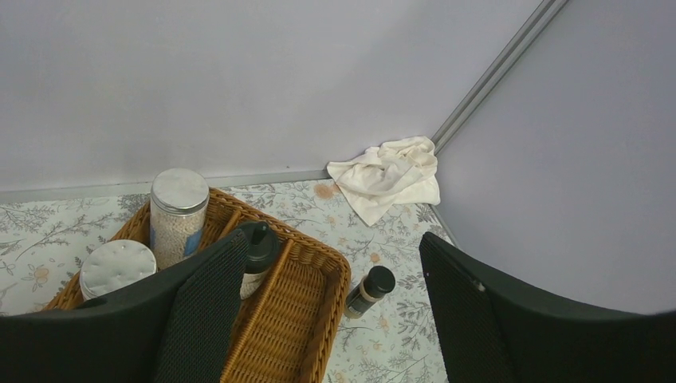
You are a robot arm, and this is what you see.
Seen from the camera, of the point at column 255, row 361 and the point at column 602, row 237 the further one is the point at column 602, row 237.
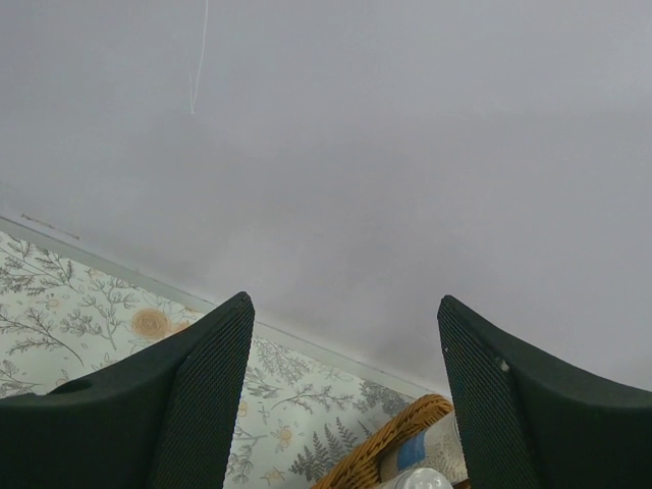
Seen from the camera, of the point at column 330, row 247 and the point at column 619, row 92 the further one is the point at column 330, row 247.
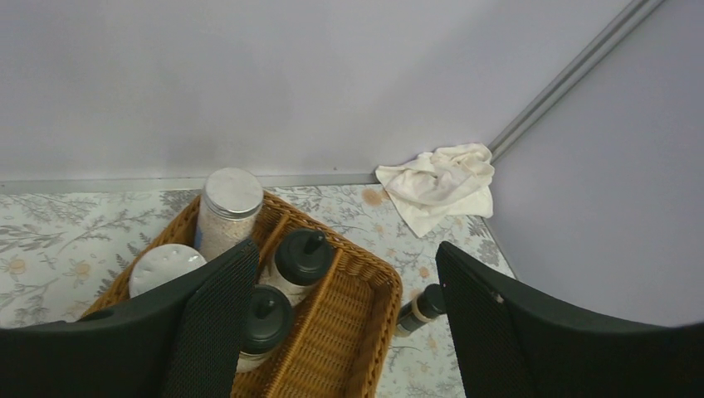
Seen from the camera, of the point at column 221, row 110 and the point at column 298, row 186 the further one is the point at column 298, row 186.
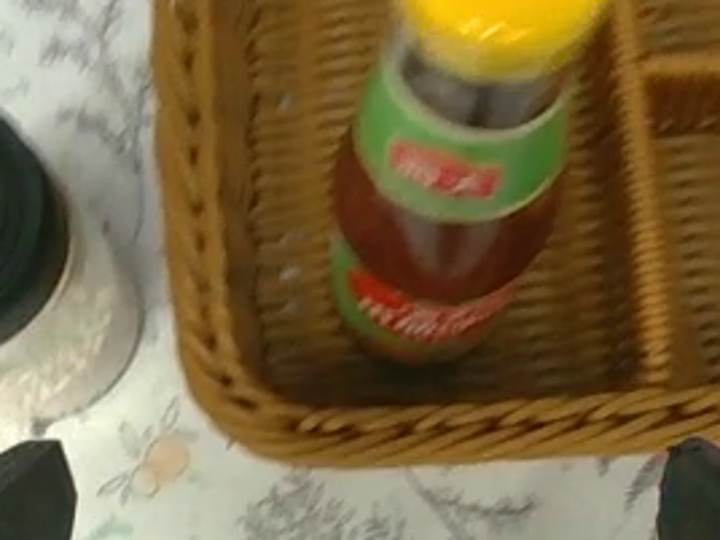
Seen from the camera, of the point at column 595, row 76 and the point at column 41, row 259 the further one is the point at column 595, row 76.
